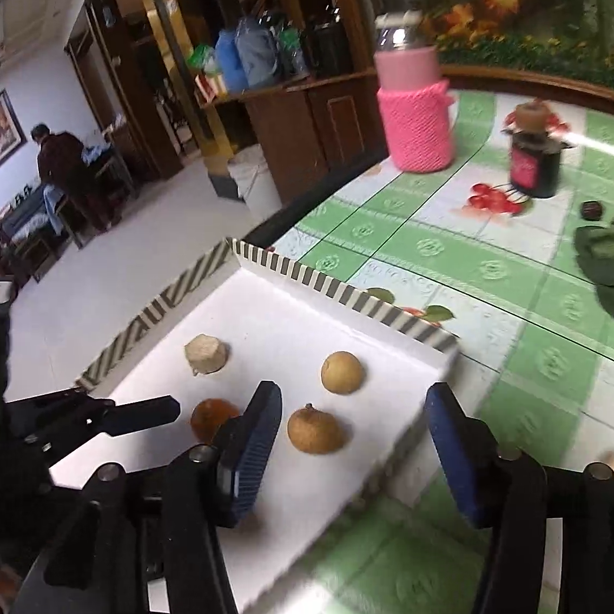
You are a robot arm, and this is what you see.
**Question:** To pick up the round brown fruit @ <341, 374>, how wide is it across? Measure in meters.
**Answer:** It's about 0.025 m across.

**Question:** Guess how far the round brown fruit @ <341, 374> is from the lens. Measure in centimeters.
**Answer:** Roughly 18.2 cm from the viewpoint.

